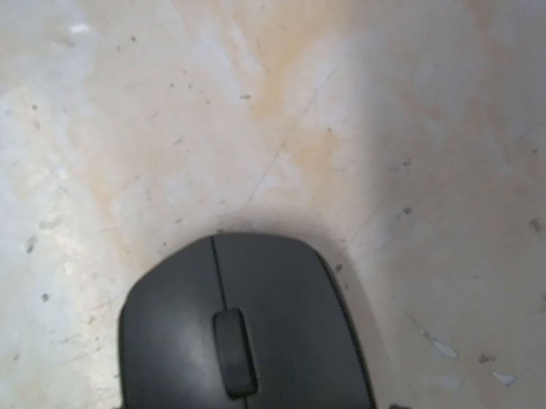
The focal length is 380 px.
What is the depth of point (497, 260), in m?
0.10
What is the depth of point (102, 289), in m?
0.10
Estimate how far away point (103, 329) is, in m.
0.10
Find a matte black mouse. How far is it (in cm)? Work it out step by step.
Position in the image: (246, 389)
Edge pixels: (121, 384), (366, 371)
Size in the image = sqrt((366 - 121)^2 + (384 - 371)^2) = 245 px
Physical size ≈ 5.3 cm
Depth = focal length * physical size / size in the image = 380 * 5.3 / 245 = 8.2 cm
